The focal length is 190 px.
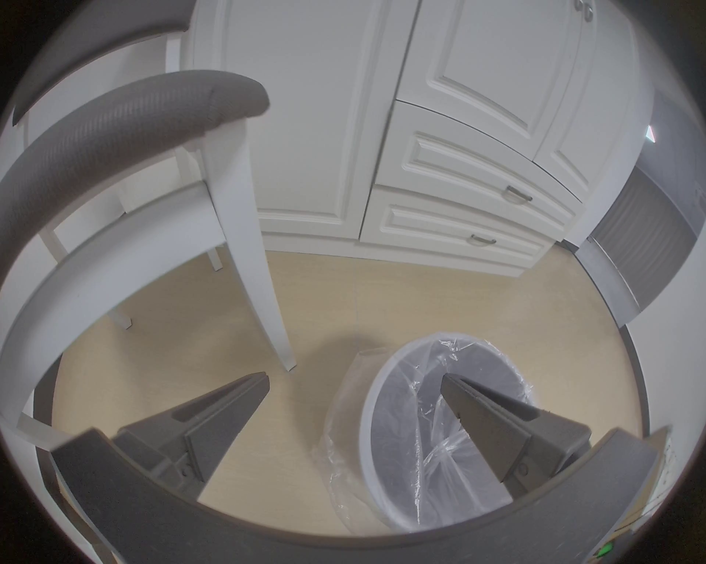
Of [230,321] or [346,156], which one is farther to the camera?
[230,321]

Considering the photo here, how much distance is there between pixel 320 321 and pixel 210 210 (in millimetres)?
398

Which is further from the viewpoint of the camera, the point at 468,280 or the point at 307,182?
the point at 468,280

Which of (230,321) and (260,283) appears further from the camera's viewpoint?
(230,321)

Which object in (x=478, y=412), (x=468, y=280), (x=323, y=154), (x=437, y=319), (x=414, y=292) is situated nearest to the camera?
(x=478, y=412)

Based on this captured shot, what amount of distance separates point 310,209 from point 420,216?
11.51 inches

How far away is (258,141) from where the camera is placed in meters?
0.32

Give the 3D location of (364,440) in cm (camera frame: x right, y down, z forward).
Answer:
(1.1, 13.6, 13.4)

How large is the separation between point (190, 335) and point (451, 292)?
0.77 m

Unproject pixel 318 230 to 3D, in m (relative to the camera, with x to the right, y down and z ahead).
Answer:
(-0.096, -0.147, 0.516)

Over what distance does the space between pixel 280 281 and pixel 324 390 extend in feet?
1.02

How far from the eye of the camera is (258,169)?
1.209 feet

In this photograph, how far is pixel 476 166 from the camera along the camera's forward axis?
353 mm

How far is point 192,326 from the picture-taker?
15.00 inches

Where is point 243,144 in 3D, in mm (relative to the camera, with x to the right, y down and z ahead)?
(-56, -71, 76)

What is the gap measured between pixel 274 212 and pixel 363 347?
412 millimetres

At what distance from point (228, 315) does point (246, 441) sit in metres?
0.29

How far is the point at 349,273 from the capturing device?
22.77 inches

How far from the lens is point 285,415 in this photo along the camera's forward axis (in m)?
0.32

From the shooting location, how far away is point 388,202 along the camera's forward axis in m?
0.45

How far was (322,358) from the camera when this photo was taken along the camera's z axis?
405 millimetres

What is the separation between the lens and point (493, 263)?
25.62 inches

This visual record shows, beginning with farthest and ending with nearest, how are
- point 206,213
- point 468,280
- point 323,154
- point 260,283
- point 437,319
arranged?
point 468,280, point 437,319, point 323,154, point 260,283, point 206,213
